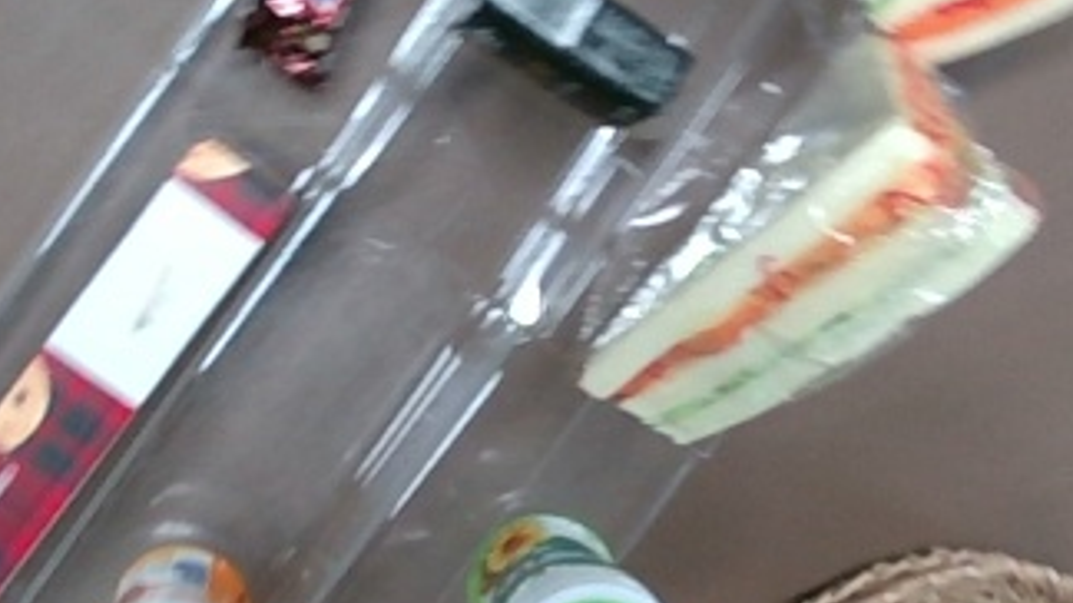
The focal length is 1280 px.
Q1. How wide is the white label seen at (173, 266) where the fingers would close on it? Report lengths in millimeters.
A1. 39mm

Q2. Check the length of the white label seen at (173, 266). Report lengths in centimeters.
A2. 7.4cm

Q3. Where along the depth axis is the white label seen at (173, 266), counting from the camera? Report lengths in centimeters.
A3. 44.7cm

